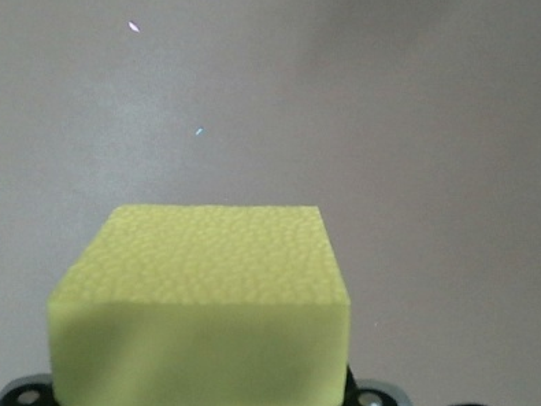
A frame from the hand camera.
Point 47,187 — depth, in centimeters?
It's 42.8 cm away.
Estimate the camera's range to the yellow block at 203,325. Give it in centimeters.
Roughly 10.5 cm.
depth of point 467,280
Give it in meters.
Close to 0.461 m.
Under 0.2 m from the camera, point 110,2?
No
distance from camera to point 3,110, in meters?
That's 0.403 m.
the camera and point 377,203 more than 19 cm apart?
Yes
